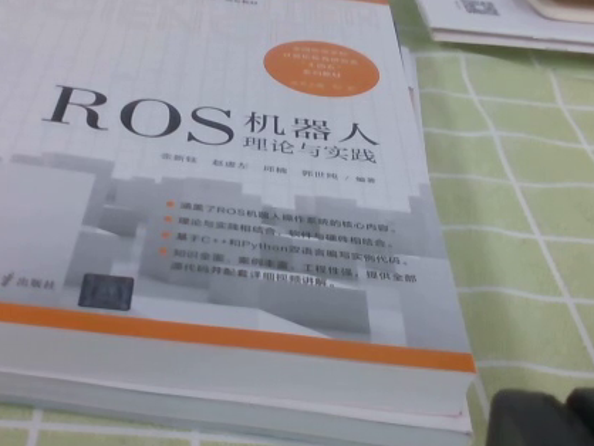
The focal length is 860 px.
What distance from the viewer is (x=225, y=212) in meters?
0.29

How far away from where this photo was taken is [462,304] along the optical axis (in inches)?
11.99

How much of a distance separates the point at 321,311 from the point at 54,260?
83mm

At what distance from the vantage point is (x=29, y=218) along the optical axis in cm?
27.4

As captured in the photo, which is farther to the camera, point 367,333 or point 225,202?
point 225,202

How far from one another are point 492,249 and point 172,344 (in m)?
0.14

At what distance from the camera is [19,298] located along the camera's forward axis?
0.25 m

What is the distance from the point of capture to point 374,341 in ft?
0.80

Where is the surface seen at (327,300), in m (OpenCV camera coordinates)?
(0.009, 0.023, 0.256)

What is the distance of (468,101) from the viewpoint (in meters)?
0.42

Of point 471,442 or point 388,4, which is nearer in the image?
point 471,442

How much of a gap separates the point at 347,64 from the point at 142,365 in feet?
0.61

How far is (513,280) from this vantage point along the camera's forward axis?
0.32m

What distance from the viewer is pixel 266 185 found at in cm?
30.2

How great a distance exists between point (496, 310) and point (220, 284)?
0.340ft

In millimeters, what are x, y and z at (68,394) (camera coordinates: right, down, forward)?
(-67, 50, 248)

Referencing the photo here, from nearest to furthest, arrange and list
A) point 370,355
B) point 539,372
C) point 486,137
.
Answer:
point 370,355, point 539,372, point 486,137

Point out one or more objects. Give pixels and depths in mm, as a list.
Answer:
- book [192,178]: 300 mm
